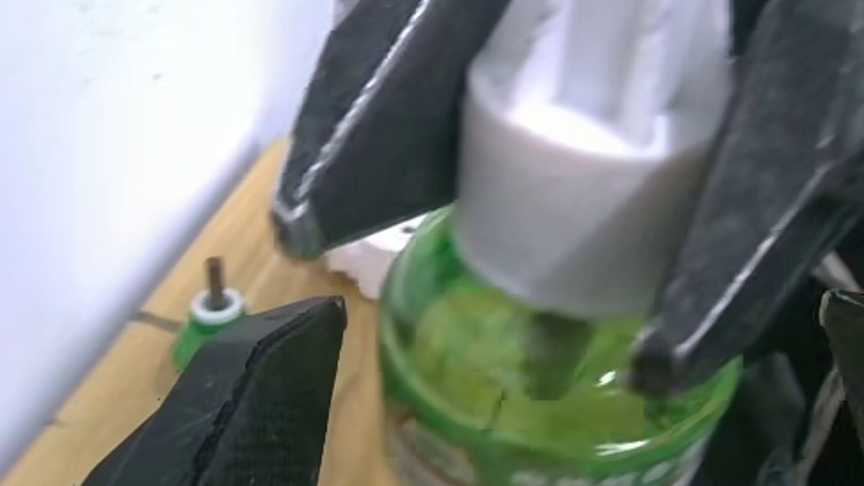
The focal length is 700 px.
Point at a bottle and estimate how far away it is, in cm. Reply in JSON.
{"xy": [523, 445], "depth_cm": 8.5}
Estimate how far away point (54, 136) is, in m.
0.320
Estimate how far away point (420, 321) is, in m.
0.089
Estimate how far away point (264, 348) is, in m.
0.076
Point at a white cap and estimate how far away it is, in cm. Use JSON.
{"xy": [598, 79], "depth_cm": 6.6}
